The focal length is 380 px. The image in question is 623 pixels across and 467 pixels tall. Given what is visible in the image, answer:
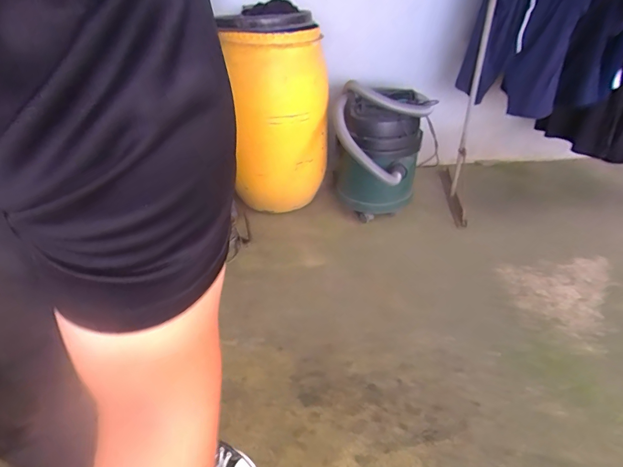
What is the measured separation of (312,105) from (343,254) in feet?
2.09

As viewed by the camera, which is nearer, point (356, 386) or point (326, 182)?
point (356, 386)

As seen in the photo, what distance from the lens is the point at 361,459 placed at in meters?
0.92

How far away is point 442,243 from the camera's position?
165.8cm

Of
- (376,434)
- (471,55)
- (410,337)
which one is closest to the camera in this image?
(376,434)

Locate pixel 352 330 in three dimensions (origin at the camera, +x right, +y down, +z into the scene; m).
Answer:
(0.136, 0.323, 1.266)

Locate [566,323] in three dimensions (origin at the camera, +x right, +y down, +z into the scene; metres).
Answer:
(0.833, 0.294, 1.236)

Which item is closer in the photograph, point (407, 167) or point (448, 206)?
point (407, 167)

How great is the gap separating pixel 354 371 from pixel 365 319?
0.27m

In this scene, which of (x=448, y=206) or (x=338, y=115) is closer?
(x=338, y=115)

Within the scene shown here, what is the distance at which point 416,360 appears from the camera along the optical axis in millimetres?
1158

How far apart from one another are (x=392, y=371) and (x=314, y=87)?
3.704ft

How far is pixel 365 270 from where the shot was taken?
1.53 metres

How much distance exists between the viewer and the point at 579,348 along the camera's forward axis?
1161 millimetres

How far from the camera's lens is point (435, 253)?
5.337 ft

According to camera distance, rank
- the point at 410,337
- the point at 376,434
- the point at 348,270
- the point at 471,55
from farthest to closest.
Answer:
the point at 471,55 > the point at 348,270 > the point at 410,337 > the point at 376,434

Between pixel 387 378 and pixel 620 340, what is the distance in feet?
2.42

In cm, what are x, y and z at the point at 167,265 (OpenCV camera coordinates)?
(-7.7, 1.7, 20.2)

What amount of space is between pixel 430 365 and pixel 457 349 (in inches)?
4.07

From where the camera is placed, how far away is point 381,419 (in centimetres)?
100.0

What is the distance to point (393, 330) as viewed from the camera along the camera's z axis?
1285mm

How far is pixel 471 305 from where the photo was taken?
1.37m

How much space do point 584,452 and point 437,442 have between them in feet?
1.16
